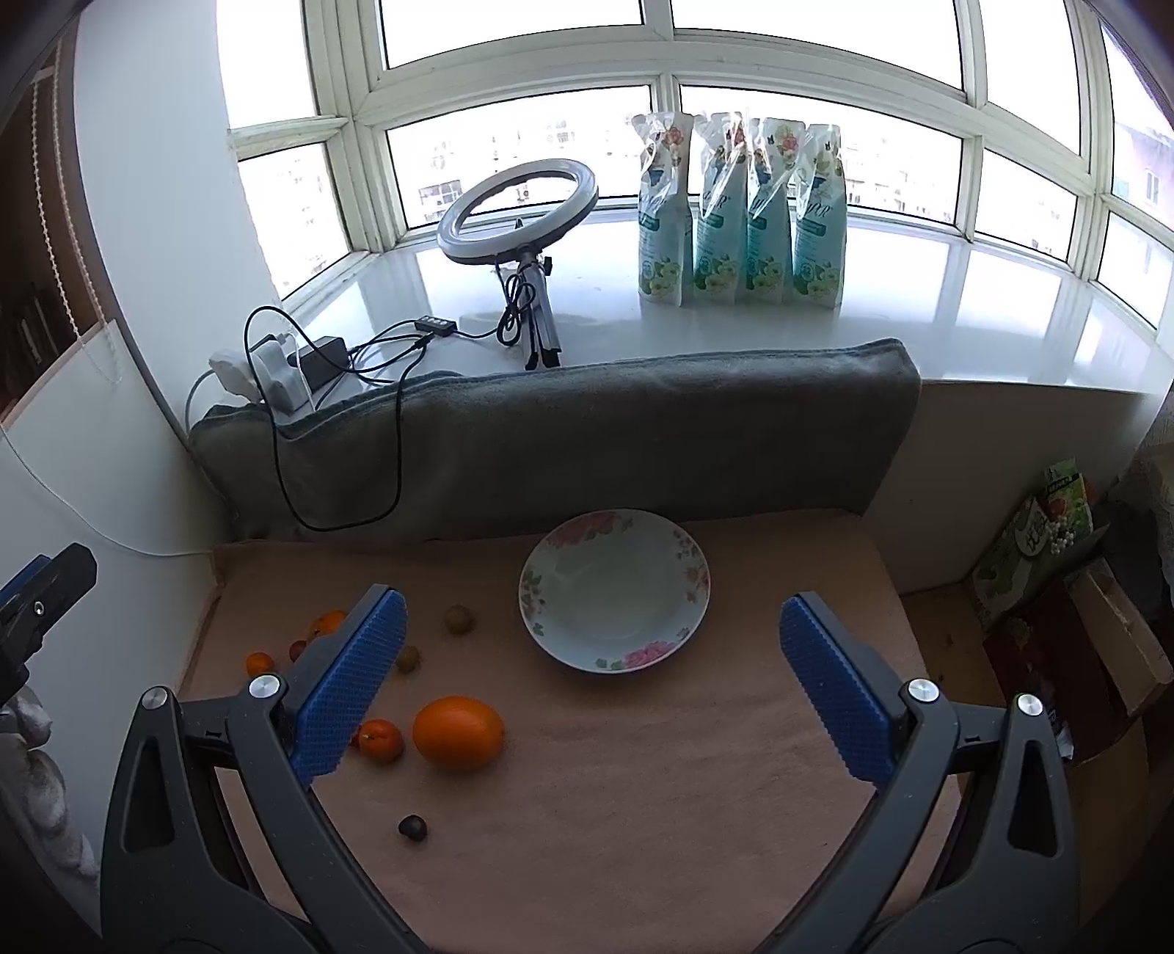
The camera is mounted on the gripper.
range to the grey folded blanket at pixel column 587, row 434 = 38.0 cm.
3D distance between the orange at pixel column 458, row 732 and the grey folded blanket = 26.5 cm.
the empty white floral bowl width (real) = 17.7 cm.
foreground pick, the orange vs the empty white floral bowl = The orange.
